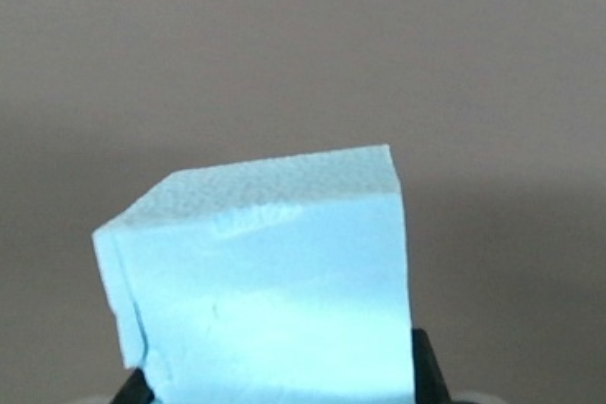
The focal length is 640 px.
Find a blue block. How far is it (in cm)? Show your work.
Location: (255, 276)
Edges: (123, 356), (410, 321)
Size in pixels = √((410 - 123)² + (356 - 321)²) = 289 px
Actual size ≈ 5.6 cm
Distance from the camera = focal length × actual size / size in pixels = 640 × 5.6 / 289 = 12.4 cm
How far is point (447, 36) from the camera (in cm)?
32.6
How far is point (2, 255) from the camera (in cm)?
35.5
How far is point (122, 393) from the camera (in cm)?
12.7
